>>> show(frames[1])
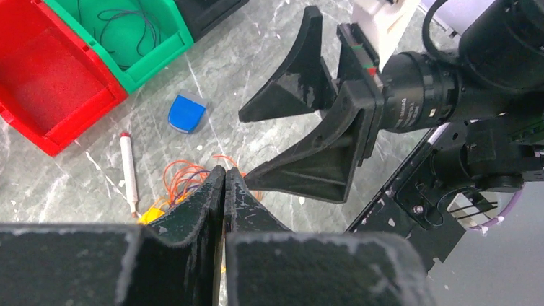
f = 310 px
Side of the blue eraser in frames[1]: left.
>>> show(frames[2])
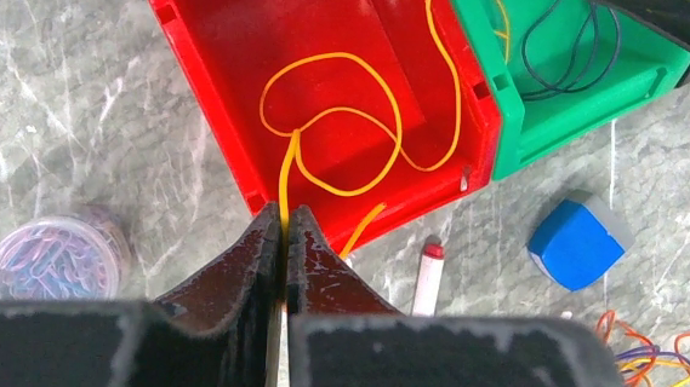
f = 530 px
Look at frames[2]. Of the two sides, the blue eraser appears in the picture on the right.
